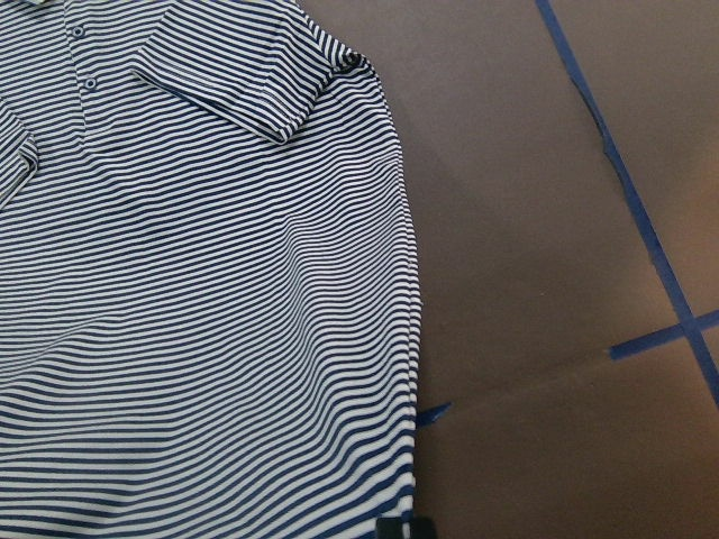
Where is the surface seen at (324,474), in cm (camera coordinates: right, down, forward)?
(-1.9, 10.9, 27.4)

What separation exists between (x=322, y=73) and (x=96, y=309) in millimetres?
260

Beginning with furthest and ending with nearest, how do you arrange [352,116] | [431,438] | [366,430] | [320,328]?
1. [352,116]
2. [431,438]
3. [320,328]
4. [366,430]

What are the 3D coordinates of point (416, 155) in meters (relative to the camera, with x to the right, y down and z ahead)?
(0.044, -0.089, 0.410)

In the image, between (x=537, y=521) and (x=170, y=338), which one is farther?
(x=170, y=338)

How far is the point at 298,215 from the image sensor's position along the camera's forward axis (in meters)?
0.405

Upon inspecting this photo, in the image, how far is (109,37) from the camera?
45.7 centimetres

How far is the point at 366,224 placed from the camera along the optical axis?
1.248ft

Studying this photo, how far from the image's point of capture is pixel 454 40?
0.422 metres

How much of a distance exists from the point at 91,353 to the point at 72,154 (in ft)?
0.566

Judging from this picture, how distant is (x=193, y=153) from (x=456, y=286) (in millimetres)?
236

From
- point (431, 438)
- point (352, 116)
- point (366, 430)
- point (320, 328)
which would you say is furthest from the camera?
point (352, 116)

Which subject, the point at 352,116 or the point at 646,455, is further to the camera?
the point at 352,116

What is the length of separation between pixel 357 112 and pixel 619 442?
1.008ft

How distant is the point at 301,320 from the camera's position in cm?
35.7

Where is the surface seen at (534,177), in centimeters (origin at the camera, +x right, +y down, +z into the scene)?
(13.2, -6.9, 39.6)

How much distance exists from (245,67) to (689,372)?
40.7 centimetres

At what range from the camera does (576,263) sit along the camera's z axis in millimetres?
382

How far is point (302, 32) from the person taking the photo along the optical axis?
420mm

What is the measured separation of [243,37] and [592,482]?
1.426 feet

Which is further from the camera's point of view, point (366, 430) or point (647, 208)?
point (647, 208)

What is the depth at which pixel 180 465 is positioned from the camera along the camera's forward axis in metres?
0.332

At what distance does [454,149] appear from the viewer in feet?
1.336
